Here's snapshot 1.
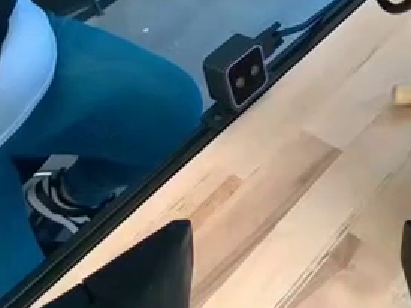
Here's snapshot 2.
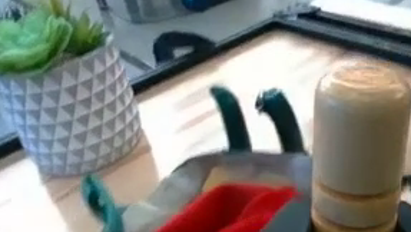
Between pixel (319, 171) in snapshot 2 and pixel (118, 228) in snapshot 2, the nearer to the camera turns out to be pixel (319, 171) in snapshot 2.
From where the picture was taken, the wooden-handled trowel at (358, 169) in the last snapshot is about 0.080 m away.
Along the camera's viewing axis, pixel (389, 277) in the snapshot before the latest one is 0.306 m out.
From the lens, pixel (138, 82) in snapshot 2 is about 0.703 m away.
